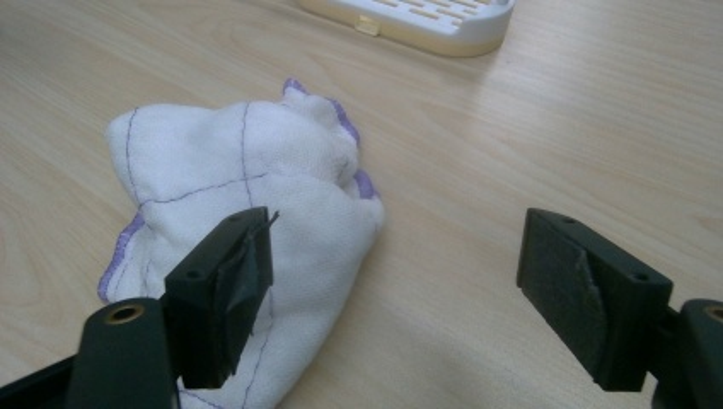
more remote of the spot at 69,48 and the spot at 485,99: the spot at 69,48
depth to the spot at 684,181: 6.9 inches
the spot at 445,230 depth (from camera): 6.6 inches
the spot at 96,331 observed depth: 2.3 inches
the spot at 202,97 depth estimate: 9.0 inches
